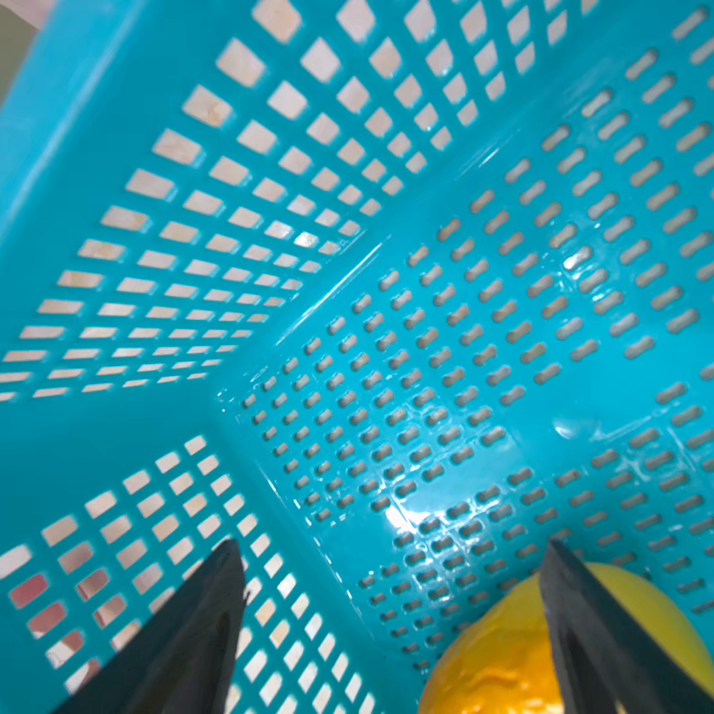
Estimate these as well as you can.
What lateral offset do the fingertips have to make up to be aligned with the mango seen at <501, 655>? Tell me briefly.

Should be 3.3 centimetres right.

by how far is the mango seen at <501, 655> above or below the gripper axis in the wrist cam image
Tell me briefly.

You need 5.5 centimetres down.

From where this photo was taken, how far away is the mango seen at <501, 655>? Tell me briefly.

It's 13.0 centimetres away.

